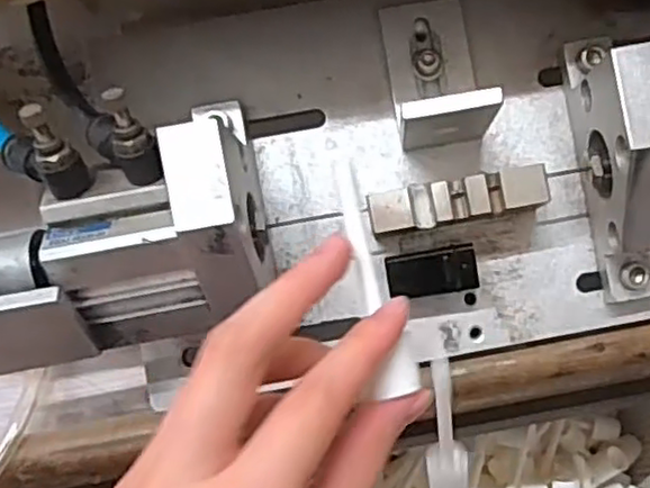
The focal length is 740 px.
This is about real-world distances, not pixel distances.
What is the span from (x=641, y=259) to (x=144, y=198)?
7.65 inches

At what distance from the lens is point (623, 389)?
35.6cm

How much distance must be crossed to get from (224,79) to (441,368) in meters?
0.15

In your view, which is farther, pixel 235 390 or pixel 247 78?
pixel 247 78

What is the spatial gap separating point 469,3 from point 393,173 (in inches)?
3.20

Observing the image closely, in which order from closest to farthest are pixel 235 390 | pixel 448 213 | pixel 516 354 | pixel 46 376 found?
pixel 235 390, pixel 448 213, pixel 516 354, pixel 46 376

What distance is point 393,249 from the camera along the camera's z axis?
0.32 metres

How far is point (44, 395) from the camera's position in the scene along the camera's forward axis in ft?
1.13

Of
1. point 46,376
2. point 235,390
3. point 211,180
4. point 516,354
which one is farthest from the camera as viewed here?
point 46,376

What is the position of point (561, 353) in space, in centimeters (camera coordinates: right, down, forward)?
(10.2, 4.7, 31.0)

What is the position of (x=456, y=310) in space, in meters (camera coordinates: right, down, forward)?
(0.056, 0.029, 0.314)

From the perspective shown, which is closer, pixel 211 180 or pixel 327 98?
pixel 211 180

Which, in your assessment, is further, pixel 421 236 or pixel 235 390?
pixel 421 236

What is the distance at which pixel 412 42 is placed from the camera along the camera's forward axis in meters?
0.32

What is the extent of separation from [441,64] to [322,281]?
130 millimetres

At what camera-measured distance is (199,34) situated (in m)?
0.33

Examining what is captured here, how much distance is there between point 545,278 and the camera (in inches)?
12.18

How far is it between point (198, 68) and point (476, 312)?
157 mm

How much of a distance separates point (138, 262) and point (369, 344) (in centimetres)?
9.1

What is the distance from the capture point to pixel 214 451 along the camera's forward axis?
0.667 feet

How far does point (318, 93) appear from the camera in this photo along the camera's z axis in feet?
1.06

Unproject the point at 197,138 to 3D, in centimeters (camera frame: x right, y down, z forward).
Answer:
(-4.2, -3.5, 25.6)

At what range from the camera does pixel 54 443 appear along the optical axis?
33.2 cm
